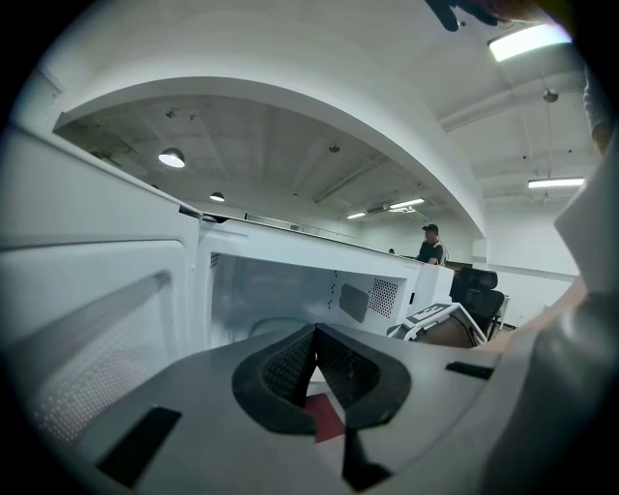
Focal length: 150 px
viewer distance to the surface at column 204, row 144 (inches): 119.4
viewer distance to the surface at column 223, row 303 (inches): 11.7
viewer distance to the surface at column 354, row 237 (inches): 261.1
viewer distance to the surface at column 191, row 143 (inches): 114.1
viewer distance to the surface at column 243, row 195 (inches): 203.5
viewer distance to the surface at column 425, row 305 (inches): 8.4
